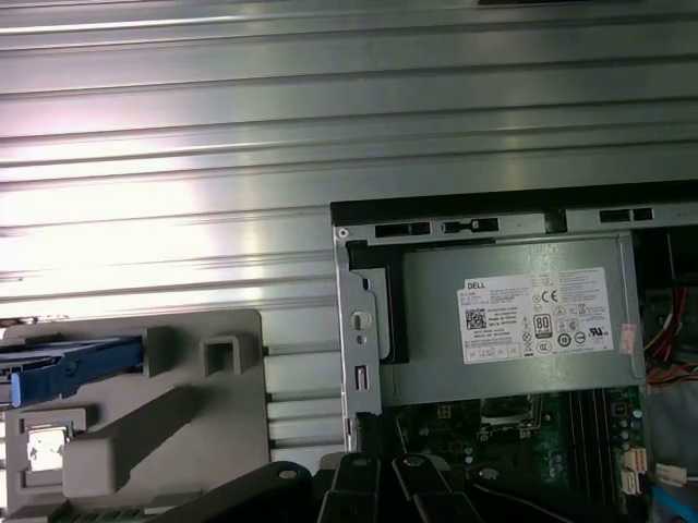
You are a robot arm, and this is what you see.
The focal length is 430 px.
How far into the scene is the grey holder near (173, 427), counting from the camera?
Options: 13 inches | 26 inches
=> 13 inches
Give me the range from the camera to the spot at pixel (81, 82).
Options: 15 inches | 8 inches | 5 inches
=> 15 inches
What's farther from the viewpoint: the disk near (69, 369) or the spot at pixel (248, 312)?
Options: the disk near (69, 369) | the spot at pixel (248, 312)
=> the spot at pixel (248, 312)
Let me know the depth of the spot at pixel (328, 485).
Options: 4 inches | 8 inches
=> 4 inches
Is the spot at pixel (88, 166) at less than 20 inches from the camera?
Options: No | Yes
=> Yes
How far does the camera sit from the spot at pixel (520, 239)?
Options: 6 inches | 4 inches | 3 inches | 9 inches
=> 9 inches
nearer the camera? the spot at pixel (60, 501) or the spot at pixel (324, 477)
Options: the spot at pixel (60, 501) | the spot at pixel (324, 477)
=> the spot at pixel (324, 477)
